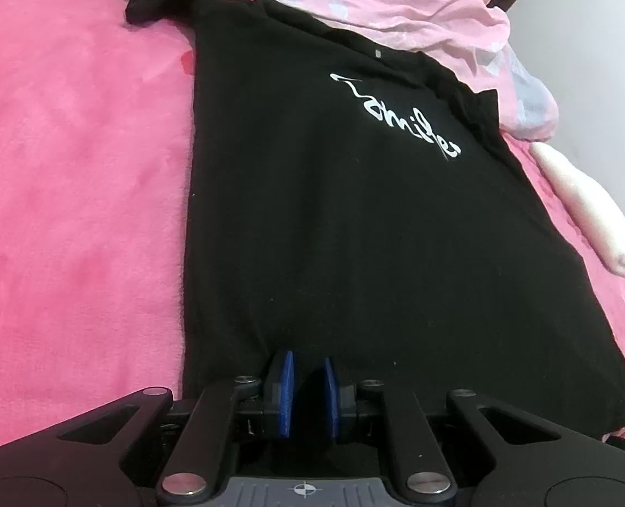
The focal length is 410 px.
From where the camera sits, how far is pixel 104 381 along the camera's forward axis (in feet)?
0.375

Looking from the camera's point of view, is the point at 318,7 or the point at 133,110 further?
the point at 318,7

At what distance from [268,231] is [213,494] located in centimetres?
14.3

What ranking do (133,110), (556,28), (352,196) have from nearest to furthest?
1. (133,110)
2. (352,196)
3. (556,28)

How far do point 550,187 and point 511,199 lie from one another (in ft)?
1.063

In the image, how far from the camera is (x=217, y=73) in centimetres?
26.6

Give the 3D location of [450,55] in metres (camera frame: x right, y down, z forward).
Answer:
(0.226, -0.326, 0.601)

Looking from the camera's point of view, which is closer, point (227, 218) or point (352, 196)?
point (227, 218)

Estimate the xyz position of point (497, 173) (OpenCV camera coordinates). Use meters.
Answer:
(0.233, -0.102, 0.482)

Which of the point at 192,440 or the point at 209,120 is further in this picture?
the point at 209,120

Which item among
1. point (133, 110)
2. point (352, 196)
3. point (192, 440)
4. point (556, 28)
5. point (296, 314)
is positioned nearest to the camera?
point (192, 440)

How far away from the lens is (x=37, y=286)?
11.8 cm

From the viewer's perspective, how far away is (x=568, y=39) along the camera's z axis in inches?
59.21

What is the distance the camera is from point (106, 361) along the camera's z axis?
0.389ft

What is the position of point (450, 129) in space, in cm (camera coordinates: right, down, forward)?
(17.6, -15.9, 49.4)

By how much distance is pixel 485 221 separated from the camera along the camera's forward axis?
352 millimetres

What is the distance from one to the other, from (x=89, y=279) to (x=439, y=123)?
45.1 cm

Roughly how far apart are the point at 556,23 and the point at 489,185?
1.840m

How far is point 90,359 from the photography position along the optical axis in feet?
0.380

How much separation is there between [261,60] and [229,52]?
0.032 m

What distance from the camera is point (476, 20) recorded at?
2.091 ft

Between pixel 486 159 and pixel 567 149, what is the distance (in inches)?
55.15

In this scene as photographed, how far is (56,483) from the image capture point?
5.4cm
